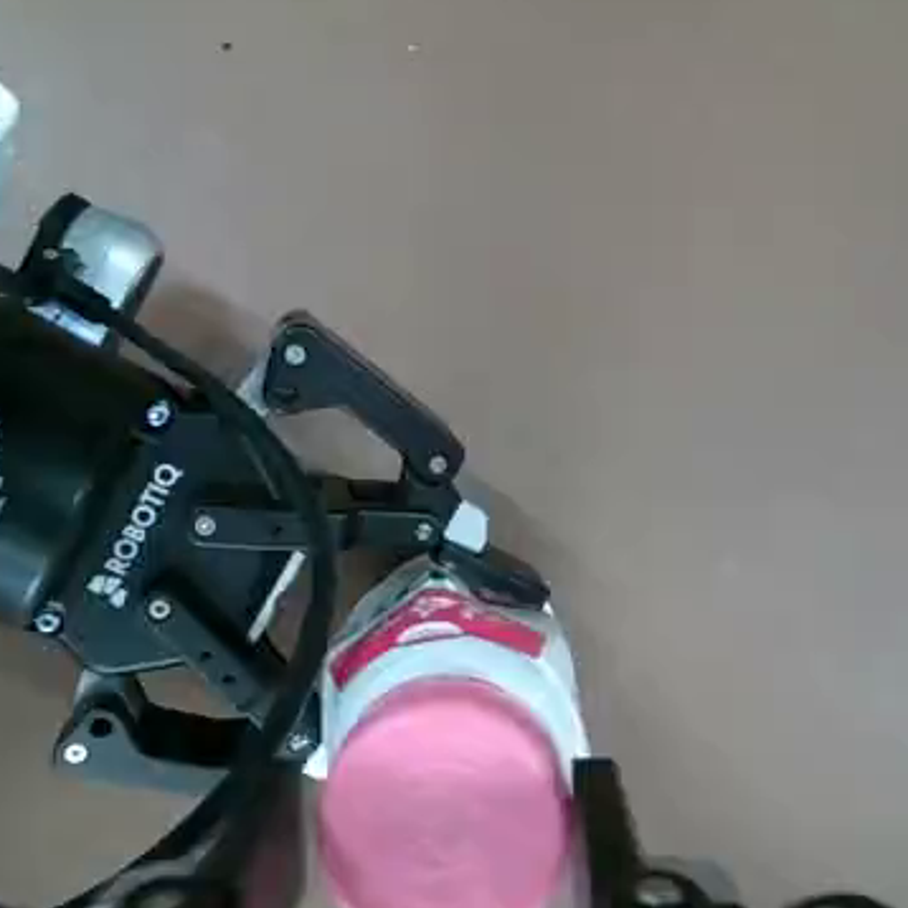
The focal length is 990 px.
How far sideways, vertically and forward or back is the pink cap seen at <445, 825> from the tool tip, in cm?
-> right 0.1 cm; down 0.2 cm; back 0.4 cm
